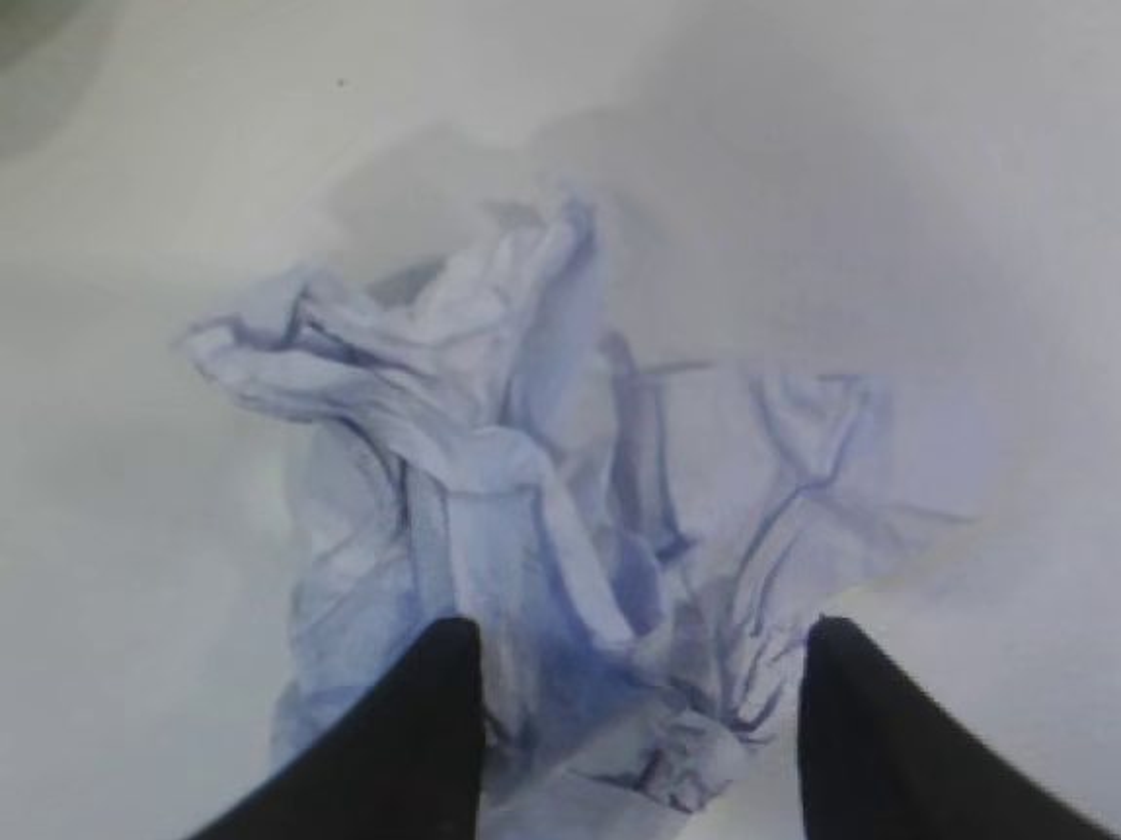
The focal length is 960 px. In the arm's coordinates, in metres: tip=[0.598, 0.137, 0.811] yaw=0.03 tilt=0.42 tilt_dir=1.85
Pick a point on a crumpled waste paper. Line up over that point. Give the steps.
Crumpled waste paper: pixel (568, 490)
Where the gripper would land: (646, 677)
Error right in the image ≈ -0.010 m
Error up in the image ≈ 0.024 m
Image right, in the arm's axes = (cos(yaw), sin(yaw)) = (cos(0.03), sin(0.03)) = (1.000, 0.030)
Image up, in the arm's axes = (-sin(yaw), cos(yaw)) = (-0.030, 1.000)
Move = error right × image right + error up × image up = -0.010 × (1.000, 0.030) + 0.024 × (-0.030, 1.000) = (-0.011, 0.024) m
Goal = tip + move = (0.598, 0.137) + (-0.011, 0.024) = (0.587, 0.161) m
Distance to move = √((-0.011)² + 0.024²) = 0.026 m
Already lined up (within 0.02 m)? 0.026 ≥ 0.02, so no
